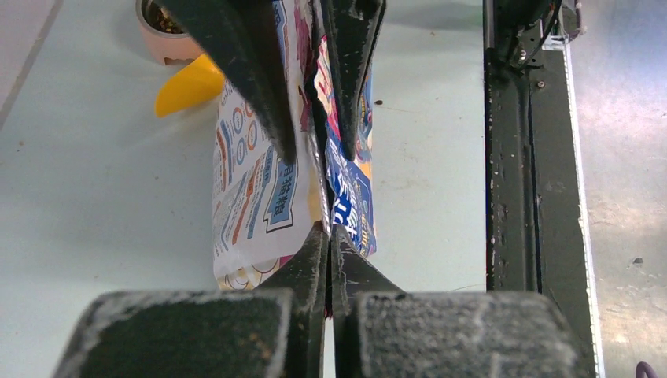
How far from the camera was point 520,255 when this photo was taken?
433 millimetres

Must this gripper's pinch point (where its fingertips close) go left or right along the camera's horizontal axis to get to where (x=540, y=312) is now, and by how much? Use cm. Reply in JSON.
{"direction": "right", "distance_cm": 2.3}

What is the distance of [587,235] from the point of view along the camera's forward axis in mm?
440

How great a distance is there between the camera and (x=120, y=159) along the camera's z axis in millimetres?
477

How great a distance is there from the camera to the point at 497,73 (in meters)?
0.520

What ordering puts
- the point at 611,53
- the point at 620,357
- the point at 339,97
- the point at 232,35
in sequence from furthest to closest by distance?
the point at 611,53, the point at 620,357, the point at 339,97, the point at 232,35

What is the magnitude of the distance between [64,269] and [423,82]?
1.834 ft

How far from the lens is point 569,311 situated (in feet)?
1.345

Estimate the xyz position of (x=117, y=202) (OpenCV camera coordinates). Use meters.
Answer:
(-0.297, 0.018, 0.457)

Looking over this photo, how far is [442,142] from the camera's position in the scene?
0.486 m

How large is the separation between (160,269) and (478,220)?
1.376 feet

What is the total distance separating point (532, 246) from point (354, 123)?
1.301 ft

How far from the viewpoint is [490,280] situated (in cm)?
42.5

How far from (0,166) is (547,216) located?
761 mm

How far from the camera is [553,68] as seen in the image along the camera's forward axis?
0.521 metres

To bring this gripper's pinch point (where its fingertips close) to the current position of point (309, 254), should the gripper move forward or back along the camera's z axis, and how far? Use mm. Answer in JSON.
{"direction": "back", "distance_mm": 46}

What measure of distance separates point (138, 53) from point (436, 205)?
516 millimetres

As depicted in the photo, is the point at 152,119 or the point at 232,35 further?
the point at 152,119

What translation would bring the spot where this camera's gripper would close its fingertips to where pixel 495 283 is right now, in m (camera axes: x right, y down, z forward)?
(0.203, 0.100, 0.275)

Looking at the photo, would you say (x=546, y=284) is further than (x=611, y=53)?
No

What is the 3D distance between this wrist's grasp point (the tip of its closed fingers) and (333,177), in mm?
23

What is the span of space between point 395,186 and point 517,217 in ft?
0.550

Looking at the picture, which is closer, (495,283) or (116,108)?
(495,283)

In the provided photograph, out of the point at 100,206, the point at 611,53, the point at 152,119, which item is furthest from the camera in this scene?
the point at 611,53

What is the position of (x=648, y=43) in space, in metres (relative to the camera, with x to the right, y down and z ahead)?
(0.503, -0.235, 0.541)

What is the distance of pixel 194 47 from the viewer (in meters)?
0.494

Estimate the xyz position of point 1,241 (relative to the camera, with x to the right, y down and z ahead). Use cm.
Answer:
(-43.9, 6.8, 44.1)
